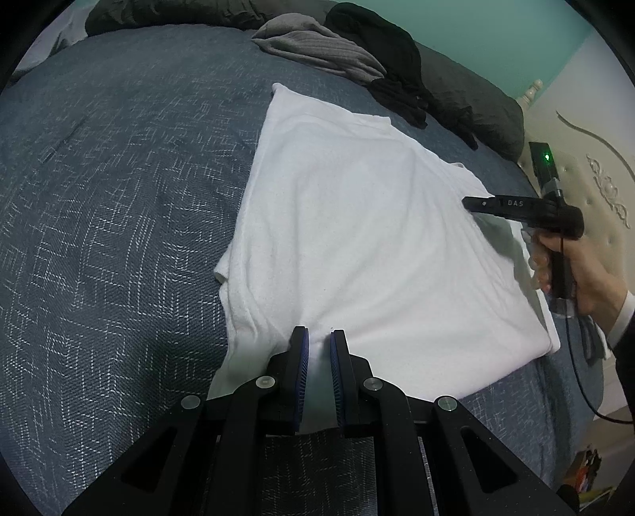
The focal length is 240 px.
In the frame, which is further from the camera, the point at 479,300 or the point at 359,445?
the point at 479,300

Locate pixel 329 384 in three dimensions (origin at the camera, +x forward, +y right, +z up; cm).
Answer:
(10.9, 0.6, -5.5)

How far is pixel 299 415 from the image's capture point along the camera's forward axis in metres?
0.067

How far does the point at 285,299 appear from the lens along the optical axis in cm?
12.3

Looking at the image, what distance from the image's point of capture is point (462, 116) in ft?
2.272

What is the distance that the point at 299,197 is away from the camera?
0.157 metres

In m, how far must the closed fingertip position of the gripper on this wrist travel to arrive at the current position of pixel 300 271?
0.035

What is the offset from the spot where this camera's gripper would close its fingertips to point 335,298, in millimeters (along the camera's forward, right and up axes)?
(4, 11, 19)

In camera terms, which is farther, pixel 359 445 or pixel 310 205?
pixel 310 205

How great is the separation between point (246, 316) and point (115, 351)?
0.067 m

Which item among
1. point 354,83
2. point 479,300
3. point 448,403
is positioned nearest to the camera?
point 448,403

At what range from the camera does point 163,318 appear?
96mm

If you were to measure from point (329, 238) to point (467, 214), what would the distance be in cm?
21.8

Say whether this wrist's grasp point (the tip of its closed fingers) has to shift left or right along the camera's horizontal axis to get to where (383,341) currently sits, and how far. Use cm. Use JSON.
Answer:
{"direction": "right", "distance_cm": 3.9}

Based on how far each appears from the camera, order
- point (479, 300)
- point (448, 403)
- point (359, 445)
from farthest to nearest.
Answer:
point (479, 300) → point (359, 445) → point (448, 403)

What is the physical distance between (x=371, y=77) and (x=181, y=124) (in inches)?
18.86

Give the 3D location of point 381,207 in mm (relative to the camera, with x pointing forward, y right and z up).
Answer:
(187, 52, 50)

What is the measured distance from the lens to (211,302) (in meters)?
0.111

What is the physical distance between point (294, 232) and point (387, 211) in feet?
0.286

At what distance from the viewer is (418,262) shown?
6.89 inches

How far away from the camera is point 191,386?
0.089 metres

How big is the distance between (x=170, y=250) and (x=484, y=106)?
3.731ft

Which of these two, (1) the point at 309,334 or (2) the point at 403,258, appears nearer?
(1) the point at 309,334

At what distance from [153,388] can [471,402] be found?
209mm

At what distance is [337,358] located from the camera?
9.3 centimetres

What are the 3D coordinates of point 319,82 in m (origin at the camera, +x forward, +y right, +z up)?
(0.329, 0.005, 0.320)

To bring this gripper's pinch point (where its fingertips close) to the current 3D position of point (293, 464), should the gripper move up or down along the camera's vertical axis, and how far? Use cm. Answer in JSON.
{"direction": "down", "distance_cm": 5.6}
